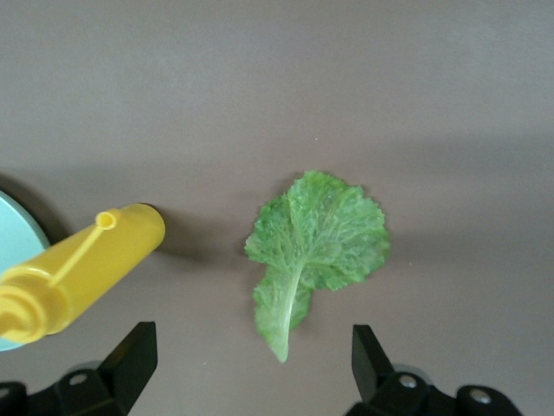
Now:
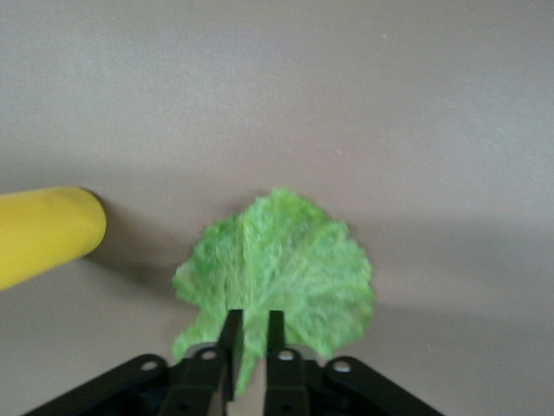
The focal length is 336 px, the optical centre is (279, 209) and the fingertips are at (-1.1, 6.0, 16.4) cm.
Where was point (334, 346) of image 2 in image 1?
[365, 273]
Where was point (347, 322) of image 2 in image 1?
[372, 256]
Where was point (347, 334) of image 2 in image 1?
[373, 264]
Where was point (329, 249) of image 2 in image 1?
[352, 207]
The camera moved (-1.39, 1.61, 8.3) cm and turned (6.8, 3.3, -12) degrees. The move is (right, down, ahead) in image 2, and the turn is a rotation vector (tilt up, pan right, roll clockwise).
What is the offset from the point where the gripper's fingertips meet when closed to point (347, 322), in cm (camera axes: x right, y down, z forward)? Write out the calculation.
Match in image 1: (372, 256)
Lens distortion: small
Without the rotation = (372, 256) rotated by (-6.8, -3.3, 12) degrees = (338, 313)
Parallax in x = 338 - 347 = -9 px, too small to triangulate
Estimated depth ~ 20.6 cm
Right of the camera = (x - centre x) * depth / focal length = (347 - 279) * 20.6 / 336 = 4.2 cm
Down from the camera = (y - centre y) * depth / focal length = (322 - 209) * 20.6 / 336 = 6.9 cm
Offset = (right, down, depth) - fingertips = (4.2, 6.9, 20.6) - (-1.1, 6.0, 16.4) = (5.3, 0.9, 4.2) cm
If I closed now, would that point be between the fingertips? no
